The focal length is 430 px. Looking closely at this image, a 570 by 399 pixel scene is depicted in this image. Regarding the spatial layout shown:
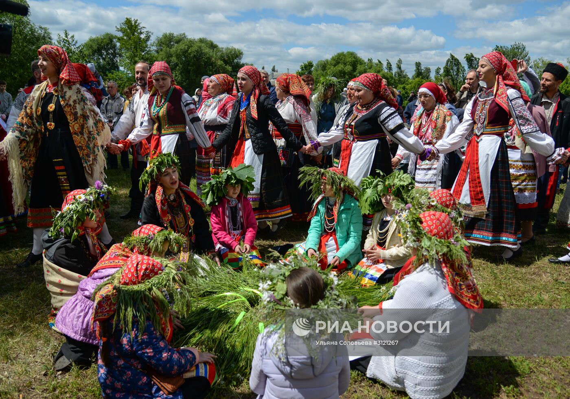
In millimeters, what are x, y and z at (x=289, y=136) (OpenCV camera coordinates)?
(51, -746, 5172)

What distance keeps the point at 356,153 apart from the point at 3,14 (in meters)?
15.9

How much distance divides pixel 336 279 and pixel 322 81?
6029mm

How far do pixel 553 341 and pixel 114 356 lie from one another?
3111 millimetres

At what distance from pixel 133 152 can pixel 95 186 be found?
2820mm

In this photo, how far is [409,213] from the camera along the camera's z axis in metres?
2.62

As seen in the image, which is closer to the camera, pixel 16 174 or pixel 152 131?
pixel 16 174

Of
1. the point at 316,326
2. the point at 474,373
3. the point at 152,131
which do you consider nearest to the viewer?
the point at 316,326

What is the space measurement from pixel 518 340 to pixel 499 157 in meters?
2.08

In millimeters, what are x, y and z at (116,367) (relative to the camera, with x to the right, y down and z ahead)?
(-903, 900, 2332)

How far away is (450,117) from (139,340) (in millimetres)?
4798

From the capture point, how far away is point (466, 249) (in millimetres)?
2684

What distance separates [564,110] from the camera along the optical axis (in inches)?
240

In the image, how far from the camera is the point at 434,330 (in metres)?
2.44

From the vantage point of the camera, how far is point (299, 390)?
6.62 ft

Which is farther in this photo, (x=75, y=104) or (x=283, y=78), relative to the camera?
(x=283, y=78)

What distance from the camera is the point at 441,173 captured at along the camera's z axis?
625cm

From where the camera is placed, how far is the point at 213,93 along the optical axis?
7.17 meters

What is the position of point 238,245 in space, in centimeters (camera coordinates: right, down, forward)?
(-45, 45, 423)

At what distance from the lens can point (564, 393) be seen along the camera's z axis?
8.89 ft

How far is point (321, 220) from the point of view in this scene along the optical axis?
14.1 ft

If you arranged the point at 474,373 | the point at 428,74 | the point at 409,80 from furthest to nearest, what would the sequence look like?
the point at 428,74 → the point at 409,80 → the point at 474,373

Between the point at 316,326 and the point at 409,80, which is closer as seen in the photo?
the point at 316,326
